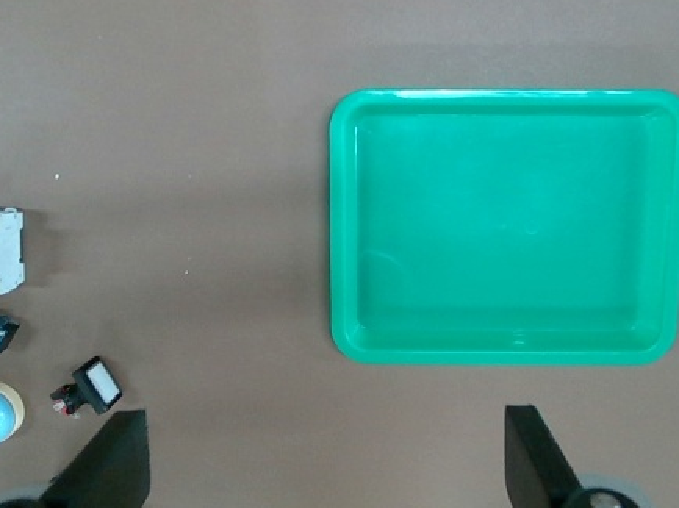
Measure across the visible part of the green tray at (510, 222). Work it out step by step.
Actual span ≈ 26.2 cm
Opposite edges: (510, 89), (510, 363)
Span in pixels = 363 - 89 = 274 px
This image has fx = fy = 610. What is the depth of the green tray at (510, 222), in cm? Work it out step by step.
Distance = focal length · actual span / span in pixels = 610 · 26.2 / 274 = 58.3 cm
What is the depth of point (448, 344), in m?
0.60
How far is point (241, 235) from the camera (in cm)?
60.1
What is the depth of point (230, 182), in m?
0.59
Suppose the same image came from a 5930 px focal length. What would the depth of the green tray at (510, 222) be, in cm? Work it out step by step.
Distance = focal length · actual span / span in pixels = 5930 · 26.2 / 274 = 567.0 cm
